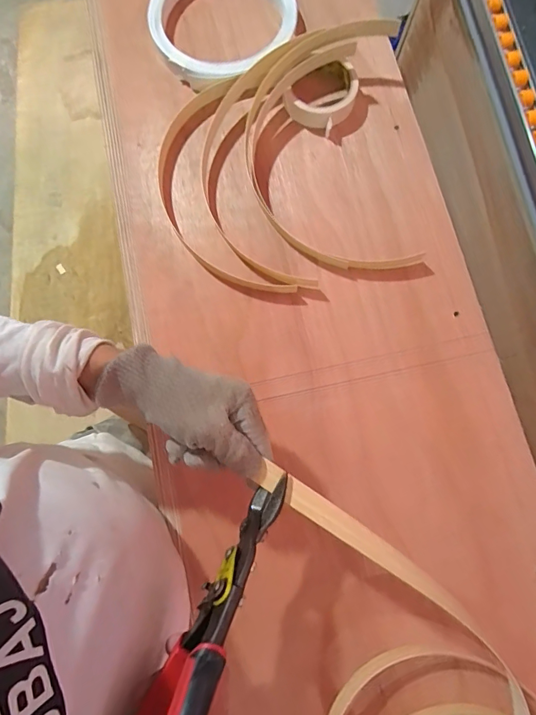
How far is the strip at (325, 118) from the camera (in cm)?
49.3
